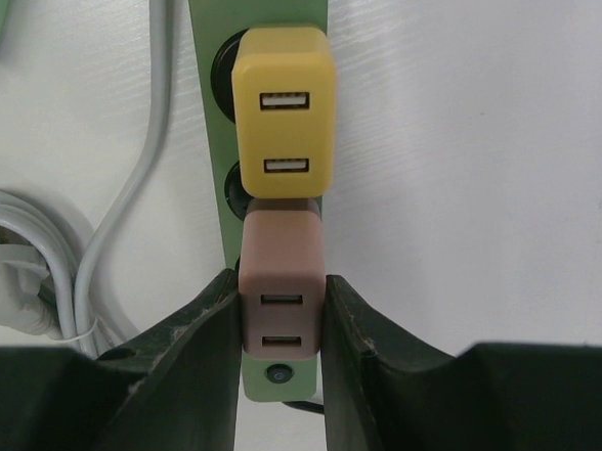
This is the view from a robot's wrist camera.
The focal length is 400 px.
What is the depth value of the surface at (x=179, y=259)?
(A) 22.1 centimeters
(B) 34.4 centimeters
(A)
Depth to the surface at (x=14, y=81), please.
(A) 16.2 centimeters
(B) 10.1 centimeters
(A)
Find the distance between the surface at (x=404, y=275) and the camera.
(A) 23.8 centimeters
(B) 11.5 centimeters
(A)
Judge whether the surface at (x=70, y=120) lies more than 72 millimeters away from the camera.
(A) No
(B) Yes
(B)
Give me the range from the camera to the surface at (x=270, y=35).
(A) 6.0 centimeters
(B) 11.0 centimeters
(B)
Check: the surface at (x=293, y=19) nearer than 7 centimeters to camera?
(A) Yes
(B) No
(B)
